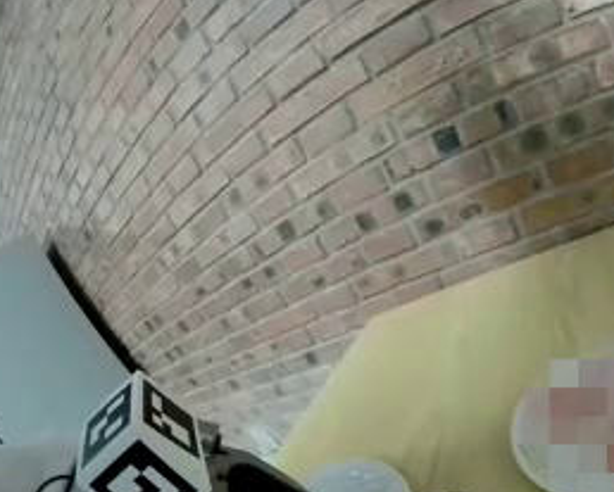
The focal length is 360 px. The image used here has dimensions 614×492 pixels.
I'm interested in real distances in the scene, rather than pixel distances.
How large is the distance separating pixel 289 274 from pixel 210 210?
23.7 cm

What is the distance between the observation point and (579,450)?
6.72 inches

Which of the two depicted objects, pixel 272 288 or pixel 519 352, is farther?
pixel 272 288

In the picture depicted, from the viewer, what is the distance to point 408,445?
31.0 centimetres

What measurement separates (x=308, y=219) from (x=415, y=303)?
274 mm

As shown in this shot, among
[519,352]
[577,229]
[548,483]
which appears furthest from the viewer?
[577,229]

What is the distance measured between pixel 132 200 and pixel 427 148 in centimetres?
79.7

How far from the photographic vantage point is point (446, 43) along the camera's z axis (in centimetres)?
51.0

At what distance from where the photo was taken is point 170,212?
0.955 meters

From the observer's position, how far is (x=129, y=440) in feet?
0.672

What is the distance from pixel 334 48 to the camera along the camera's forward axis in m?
0.605

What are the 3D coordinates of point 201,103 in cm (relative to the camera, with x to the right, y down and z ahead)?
(-22.8, -29.6, 78.5)

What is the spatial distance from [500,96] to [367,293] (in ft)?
1.498

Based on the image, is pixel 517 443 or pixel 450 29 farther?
pixel 450 29

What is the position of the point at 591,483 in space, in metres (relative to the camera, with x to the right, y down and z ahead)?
(0.167, 0.147, 0.141)

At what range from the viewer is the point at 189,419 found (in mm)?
270

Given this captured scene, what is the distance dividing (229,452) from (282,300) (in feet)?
1.885

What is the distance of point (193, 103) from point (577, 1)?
0.724m

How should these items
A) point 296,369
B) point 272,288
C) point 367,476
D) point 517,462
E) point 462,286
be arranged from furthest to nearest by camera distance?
point 296,369 > point 272,288 > point 462,286 > point 367,476 > point 517,462

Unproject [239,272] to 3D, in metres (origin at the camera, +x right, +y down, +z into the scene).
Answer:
(-0.164, 0.061, 0.911)

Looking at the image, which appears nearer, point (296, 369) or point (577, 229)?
point (577, 229)

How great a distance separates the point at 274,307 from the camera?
900mm

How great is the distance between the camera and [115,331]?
1.388 meters
